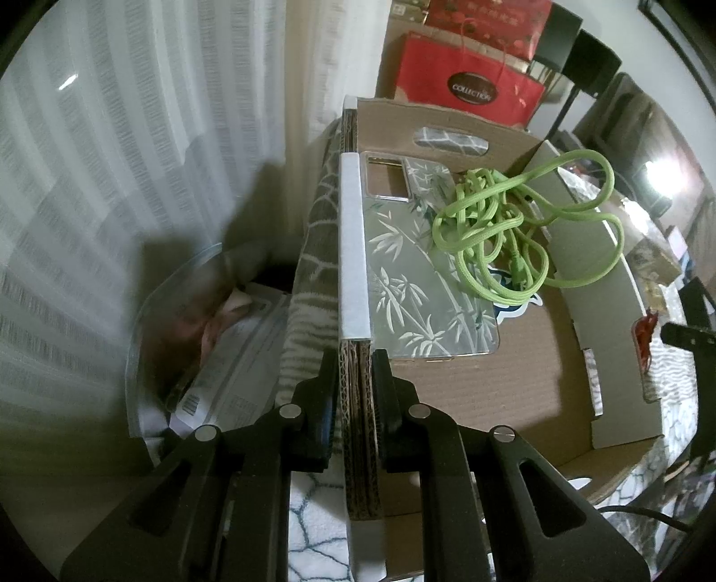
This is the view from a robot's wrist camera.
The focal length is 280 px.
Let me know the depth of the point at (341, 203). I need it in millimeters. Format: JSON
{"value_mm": 109}
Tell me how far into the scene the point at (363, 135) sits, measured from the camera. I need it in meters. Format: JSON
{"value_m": 0.187}
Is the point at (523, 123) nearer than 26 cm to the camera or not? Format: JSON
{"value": false}
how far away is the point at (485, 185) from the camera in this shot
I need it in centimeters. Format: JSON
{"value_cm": 17.3}
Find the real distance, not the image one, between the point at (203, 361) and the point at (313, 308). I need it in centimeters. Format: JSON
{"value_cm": 35.0}
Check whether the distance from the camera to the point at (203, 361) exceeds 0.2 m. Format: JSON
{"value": true}
